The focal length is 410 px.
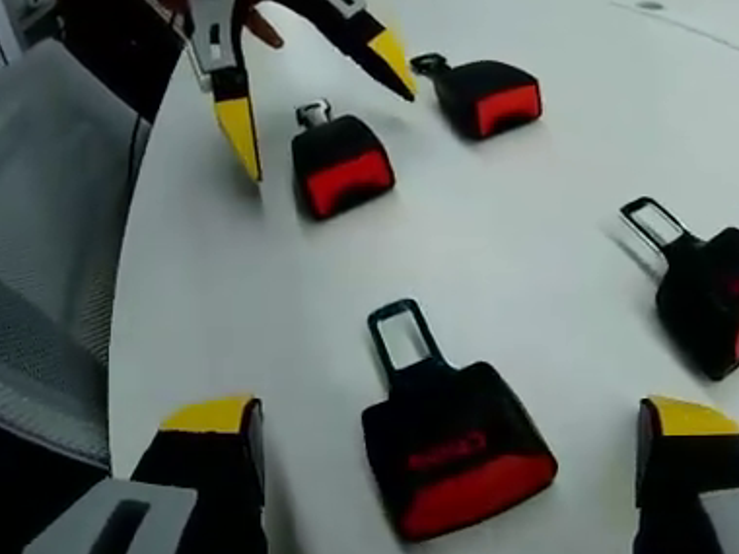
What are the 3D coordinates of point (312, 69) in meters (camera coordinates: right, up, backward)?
(-0.072, 0.232, -0.421)

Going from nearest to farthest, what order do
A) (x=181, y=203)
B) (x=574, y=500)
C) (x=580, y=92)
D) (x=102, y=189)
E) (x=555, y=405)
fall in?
(x=574, y=500) → (x=555, y=405) → (x=580, y=92) → (x=181, y=203) → (x=102, y=189)

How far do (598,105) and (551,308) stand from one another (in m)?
0.181

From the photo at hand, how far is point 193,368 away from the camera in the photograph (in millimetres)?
194

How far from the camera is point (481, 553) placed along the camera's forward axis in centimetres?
11.1

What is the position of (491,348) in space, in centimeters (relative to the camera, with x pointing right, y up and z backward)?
(4.8, -3.0, -15.8)

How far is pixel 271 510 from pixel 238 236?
0.167m

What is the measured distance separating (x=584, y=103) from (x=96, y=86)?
21.03 inches

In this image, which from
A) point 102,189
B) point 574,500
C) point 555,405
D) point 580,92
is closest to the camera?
point 574,500

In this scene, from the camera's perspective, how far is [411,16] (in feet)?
1.544

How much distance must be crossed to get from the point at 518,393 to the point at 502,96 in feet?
0.579

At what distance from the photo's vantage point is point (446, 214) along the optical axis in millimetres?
214

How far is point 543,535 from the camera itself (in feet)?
0.354

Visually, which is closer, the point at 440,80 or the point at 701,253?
the point at 701,253

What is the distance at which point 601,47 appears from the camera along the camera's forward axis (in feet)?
0.998

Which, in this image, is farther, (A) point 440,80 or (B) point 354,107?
(B) point 354,107

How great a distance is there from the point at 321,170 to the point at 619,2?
495 mm

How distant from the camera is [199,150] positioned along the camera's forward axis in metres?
0.358

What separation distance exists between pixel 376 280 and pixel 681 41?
416mm

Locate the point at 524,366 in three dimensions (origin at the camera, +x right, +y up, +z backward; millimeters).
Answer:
(59, -36, -149)

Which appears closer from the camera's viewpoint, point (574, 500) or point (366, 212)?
point (574, 500)

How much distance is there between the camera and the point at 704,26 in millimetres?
300

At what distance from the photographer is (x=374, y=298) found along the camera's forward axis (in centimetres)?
19.2
